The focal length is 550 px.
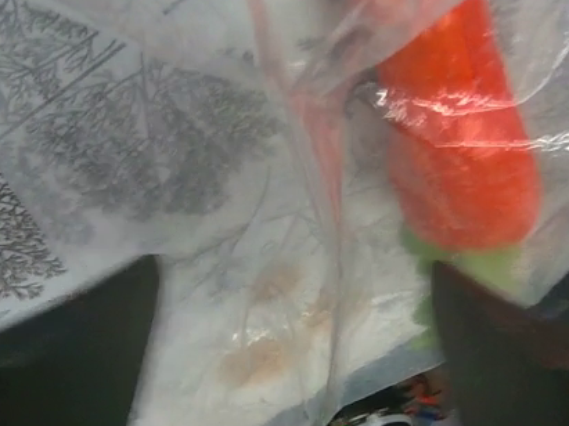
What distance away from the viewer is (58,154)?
0.133 meters

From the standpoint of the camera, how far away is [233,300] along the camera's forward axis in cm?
19.8

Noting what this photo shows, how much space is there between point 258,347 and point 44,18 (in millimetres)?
156

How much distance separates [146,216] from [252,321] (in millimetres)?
74

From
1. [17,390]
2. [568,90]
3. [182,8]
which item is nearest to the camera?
[17,390]

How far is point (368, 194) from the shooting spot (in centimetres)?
18.1

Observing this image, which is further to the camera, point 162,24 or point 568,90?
point 568,90

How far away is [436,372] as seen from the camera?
30.3 cm

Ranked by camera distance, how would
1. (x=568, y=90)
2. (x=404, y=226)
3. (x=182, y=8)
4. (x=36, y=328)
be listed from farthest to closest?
(x=404, y=226), (x=568, y=90), (x=182, y=8), (x=36, y=328)

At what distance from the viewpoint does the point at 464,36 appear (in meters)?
0.129

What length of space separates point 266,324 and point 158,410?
67 mm

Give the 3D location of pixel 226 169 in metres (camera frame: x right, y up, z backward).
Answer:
(-0.016, 0.012, -0.153)

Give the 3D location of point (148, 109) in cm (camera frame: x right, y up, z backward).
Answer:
(-3.3, 2.5, -13.2)

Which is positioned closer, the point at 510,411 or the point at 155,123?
the point at 510,411

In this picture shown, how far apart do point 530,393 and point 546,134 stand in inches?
5.19

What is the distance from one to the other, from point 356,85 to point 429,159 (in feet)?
0.094

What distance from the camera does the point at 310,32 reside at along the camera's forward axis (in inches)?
5.16

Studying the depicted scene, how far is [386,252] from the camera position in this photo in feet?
0.682

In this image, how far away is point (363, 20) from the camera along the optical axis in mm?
132

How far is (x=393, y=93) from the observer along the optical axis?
0.464 ft

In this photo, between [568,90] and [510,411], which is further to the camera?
[568,90]

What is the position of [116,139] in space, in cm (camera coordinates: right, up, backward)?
(-4.2, 1.8, -13.5)

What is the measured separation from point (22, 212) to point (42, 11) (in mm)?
56
